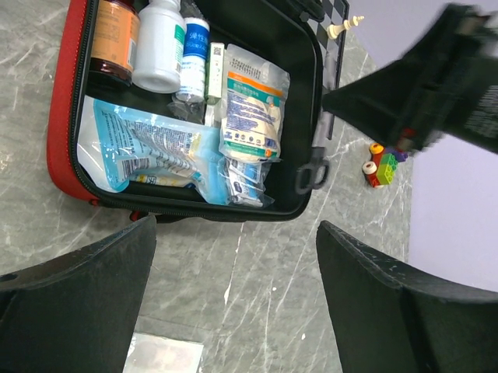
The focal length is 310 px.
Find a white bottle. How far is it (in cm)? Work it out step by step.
Pixel: (161, 36)
Edges: (138, 43), (183, 48)
Size in the image = √((183 - 138)² + (48 - 43)²) = 45 px
True size ≈ 4.0 cm
Depth = focal length · true size / size in the image = 310 · 4.0 / 45 = 27.6 cm
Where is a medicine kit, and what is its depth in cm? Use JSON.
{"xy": [185, 116], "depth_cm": 31.9}
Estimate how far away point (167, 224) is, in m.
0.329
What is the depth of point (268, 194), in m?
0.387
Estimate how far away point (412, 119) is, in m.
0.220
